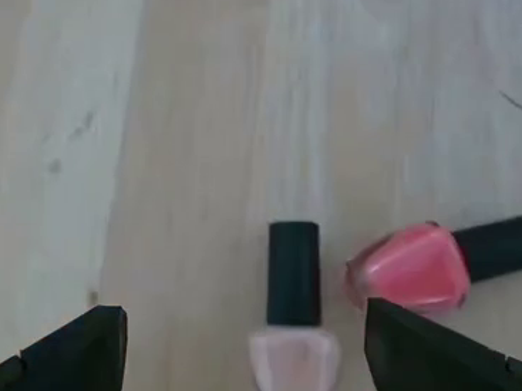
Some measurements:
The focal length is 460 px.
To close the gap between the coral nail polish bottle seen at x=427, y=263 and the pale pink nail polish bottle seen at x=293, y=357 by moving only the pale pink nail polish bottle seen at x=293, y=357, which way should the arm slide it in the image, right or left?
Right
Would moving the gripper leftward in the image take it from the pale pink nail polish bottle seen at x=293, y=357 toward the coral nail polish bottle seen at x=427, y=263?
No
